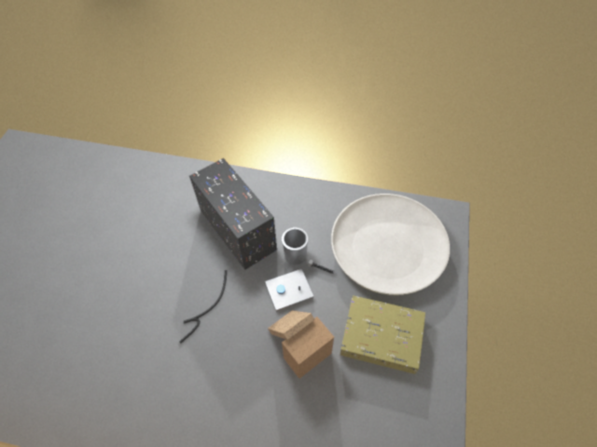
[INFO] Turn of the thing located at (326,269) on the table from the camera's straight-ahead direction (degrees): 64 degrees
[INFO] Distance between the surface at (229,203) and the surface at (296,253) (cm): 19 centimeters
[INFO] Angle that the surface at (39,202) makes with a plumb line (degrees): 90 degrees
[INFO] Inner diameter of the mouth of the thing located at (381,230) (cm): 27 centimeters
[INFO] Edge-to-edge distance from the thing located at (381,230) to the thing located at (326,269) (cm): 2 centimeters
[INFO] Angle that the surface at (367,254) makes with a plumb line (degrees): 90 degrees
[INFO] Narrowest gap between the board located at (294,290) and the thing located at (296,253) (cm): 2 centimeters
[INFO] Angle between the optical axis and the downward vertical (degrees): 34 degrees
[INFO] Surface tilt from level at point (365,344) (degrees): 0 degrees
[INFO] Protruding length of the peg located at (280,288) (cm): 1 centimeter
